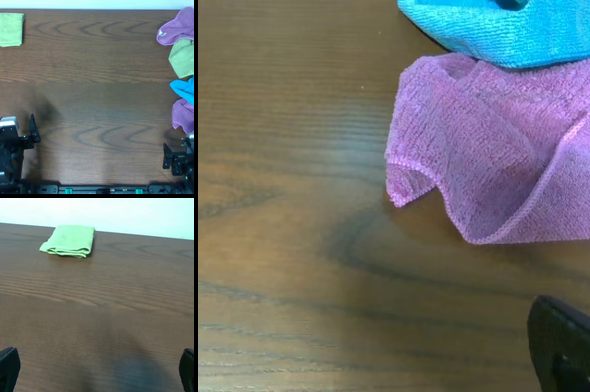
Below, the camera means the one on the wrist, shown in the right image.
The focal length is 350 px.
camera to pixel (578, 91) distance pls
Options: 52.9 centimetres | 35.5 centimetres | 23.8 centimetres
23.8 centimetres
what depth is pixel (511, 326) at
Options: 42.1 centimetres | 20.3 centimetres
20.3 centimetres
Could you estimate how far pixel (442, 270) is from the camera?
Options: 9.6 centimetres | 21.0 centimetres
21.0 centimetres
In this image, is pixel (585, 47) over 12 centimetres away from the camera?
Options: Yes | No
Yes
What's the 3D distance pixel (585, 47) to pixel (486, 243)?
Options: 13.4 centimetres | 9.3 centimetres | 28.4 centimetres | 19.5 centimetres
13.4 centimetres
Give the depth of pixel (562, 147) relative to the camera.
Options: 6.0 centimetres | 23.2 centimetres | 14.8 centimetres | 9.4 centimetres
23.2 centimetres
